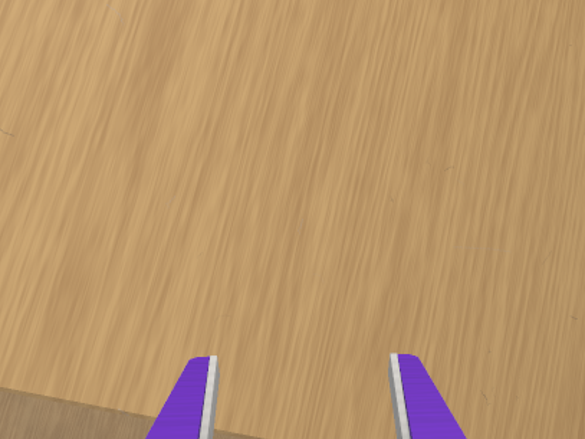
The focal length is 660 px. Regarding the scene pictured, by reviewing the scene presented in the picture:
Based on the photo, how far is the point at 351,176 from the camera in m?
0.36

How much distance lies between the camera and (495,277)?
0.39 meters

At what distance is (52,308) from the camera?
29.7 cm

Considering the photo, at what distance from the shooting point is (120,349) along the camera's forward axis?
306mm

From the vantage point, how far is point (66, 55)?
0.31 meters

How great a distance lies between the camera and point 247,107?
34.2 cm

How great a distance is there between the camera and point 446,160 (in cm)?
38.8

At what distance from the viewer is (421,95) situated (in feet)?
1.27

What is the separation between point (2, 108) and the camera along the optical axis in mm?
296
